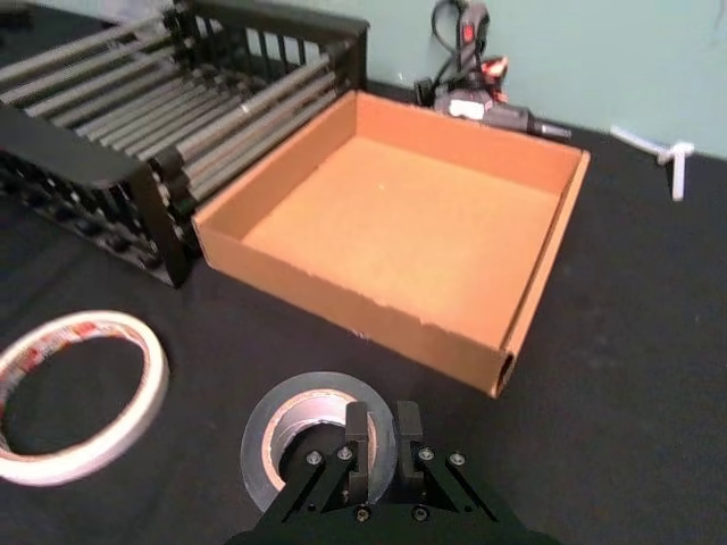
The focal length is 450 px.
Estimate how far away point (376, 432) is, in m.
0.182
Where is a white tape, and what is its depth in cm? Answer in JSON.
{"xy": [64, 466], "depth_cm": 20.1}
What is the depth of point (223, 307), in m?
0.276
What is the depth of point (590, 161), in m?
0.386
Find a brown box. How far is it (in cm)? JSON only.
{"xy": [410, 224], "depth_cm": 32.7}
